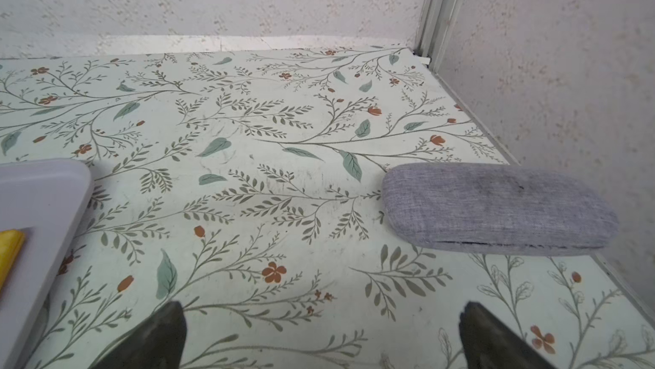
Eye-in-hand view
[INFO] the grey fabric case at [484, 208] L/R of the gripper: right
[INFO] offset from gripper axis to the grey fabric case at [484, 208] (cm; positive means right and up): (10.4, -2.3)
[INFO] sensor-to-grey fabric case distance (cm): 18.7
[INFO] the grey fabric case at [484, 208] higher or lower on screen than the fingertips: higher
